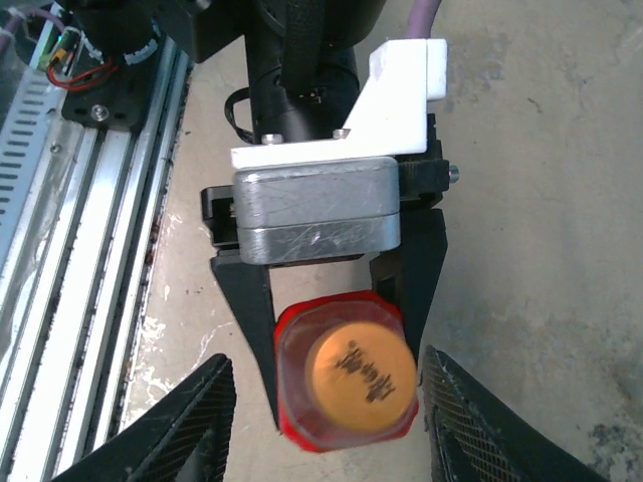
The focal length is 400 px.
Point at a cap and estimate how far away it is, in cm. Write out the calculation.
Position in the image: (360, 366)
Edge pixels: (360, 321), (360, 431)
Size in the image = 431 - 321 = 110 px
True size ~ 2.7 cm
Distance = focal length * true size / size in the image = 400 * 2.7 / 110 = 9.8 cm
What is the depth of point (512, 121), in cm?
42.2
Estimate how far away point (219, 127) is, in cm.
37.8
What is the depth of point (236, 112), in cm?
38.6
